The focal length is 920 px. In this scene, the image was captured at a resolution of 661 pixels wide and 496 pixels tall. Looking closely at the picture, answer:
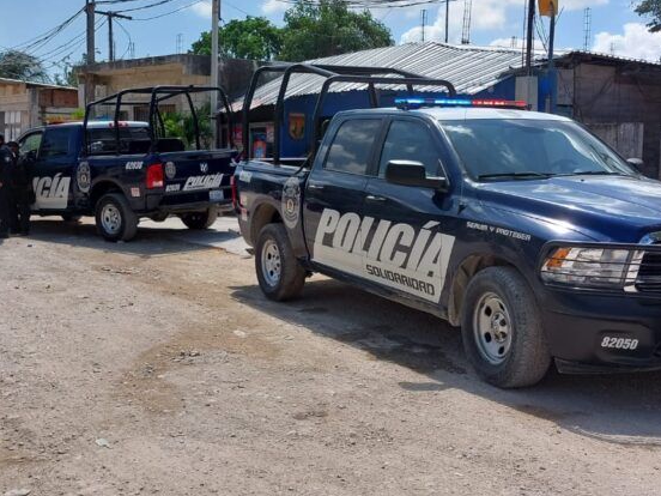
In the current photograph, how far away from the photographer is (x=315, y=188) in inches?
310

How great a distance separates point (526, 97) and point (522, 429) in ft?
35.3

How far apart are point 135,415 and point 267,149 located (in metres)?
17.2

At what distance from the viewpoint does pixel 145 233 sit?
14.4 m

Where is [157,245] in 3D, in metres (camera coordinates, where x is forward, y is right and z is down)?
(13.07, -2.47, -0.05)

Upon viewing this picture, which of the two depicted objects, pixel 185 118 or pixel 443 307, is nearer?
pixel 443 307

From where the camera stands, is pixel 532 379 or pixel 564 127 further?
pixel 564 127

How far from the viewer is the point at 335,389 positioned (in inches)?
226

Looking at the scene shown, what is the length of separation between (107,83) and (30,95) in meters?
4.02

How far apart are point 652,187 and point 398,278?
1.87 meters

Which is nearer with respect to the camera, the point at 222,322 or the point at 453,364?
the point at 453,364

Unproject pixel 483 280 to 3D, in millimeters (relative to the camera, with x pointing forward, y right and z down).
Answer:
(5869, 965, 206)

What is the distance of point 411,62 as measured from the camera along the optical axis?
23013mm

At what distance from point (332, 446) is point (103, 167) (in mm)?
9425

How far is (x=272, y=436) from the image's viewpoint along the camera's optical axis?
4872 mm

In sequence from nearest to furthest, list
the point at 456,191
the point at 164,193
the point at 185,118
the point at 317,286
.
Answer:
the point at 456,191 → the point at 317,286 → the point at 164,193 → the point at 185,118

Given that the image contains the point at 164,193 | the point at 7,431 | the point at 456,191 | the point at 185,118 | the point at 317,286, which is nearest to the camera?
the point at 7,431

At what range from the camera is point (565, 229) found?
5421 mm

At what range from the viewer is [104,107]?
31.1 m

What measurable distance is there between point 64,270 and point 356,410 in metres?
6.01

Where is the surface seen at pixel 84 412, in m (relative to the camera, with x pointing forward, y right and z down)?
(5.25, -1.41, 0.94)

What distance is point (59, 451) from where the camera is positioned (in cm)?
465

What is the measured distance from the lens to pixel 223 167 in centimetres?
1338
